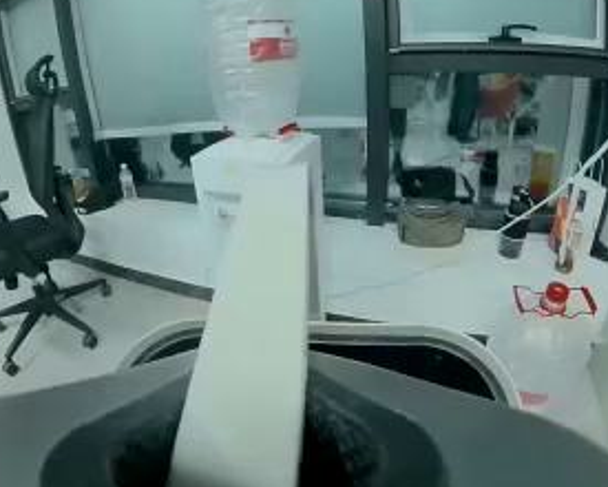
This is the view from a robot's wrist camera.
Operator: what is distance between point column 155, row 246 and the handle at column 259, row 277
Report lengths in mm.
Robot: Approx. 1629 millimetres.
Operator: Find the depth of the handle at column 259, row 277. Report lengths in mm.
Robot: Approx. 93 millimetres.
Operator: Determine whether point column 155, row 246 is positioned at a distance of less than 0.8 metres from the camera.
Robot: No.
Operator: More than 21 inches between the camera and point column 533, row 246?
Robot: Yes.
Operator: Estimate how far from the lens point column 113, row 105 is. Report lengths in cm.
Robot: Approx. 163.1 centimetres.
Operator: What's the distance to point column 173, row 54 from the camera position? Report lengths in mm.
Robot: Approx. 1373 millimetres.
